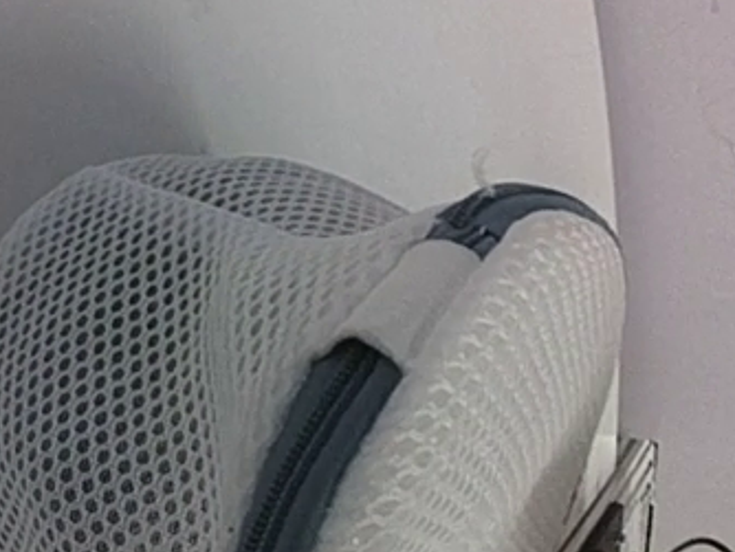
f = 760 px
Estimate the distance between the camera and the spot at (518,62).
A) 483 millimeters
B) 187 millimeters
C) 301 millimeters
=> A) 483 millimeters
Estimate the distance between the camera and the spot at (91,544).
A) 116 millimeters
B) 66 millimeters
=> A) 116 millimeters
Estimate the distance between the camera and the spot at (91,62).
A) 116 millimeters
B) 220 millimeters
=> B) 220 millimeters
